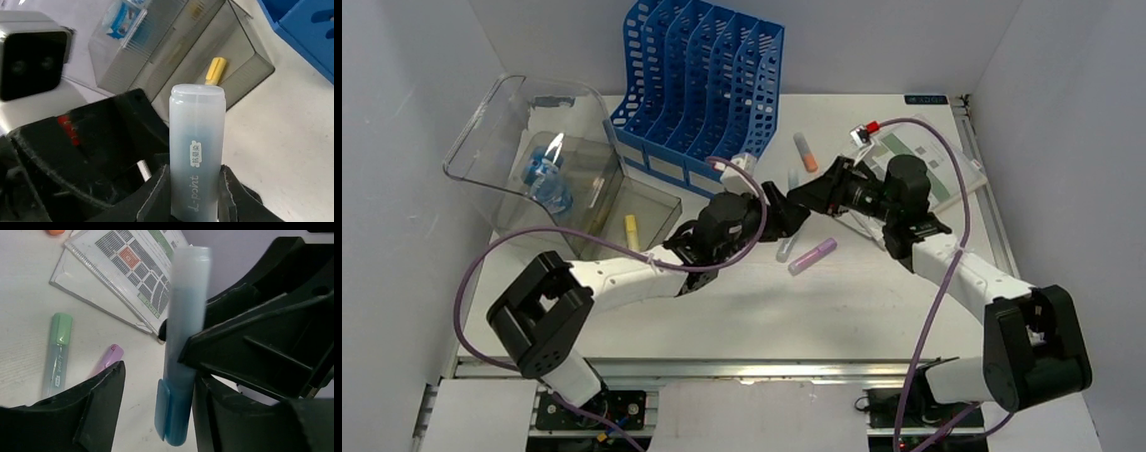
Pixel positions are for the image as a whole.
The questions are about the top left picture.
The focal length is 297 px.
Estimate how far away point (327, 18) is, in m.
0.27
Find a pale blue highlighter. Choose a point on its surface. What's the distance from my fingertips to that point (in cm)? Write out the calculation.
Where the fingertips would meet: at (196, 173), depth ≈ 14.9 cm
Pale blue highlighter: at (195, 152), depth ≈ 12.3 cm
Forward = object depth - fingertip depth = 12.3 - 14.9 = -2.6 cm
Right of the fingertips ≈ 0.1 cm
Down from the fingertips ≈ -1.1 cm
Straight-line distance = √(forward² + right² + down²) = √((-2.6)² + 0.1² + (-1.1)²) = 2.8 cm
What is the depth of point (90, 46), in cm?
56.8
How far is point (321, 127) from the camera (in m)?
0.34
